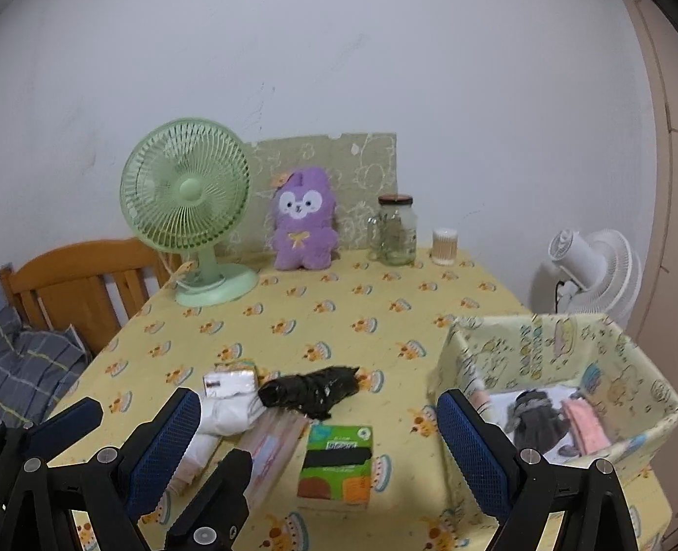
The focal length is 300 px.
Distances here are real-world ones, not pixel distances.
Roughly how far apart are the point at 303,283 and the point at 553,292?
0.79 meters

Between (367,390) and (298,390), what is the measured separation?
0.286ft

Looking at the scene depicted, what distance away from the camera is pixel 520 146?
0.63m

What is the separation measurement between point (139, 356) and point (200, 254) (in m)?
0.23

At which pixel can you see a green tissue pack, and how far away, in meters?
[338,464], 0.192 meters

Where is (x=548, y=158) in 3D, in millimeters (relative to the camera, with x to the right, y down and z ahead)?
(575, -335, 636)

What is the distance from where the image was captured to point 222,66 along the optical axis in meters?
0.54

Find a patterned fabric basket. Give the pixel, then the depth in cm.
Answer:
[561,344], 23.3 cm

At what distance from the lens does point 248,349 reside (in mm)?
378

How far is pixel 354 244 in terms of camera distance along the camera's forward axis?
728mm

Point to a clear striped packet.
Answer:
(271, 442)

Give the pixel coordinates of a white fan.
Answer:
[590,276]

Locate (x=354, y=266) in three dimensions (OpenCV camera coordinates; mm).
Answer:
(32, -19, 634)

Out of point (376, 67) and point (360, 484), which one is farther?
point (376, 67)

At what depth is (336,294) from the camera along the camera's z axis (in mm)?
515

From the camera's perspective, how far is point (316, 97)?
59.3 centimetres

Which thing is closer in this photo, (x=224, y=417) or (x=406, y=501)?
(x=406, y=501)

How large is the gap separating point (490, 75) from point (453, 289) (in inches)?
22.09

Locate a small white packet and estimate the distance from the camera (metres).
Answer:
(230, 382), 0.254 metres

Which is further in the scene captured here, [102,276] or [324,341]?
[102,276]

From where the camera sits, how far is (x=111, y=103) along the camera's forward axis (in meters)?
0.53

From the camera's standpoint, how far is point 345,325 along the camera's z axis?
42.1 cm
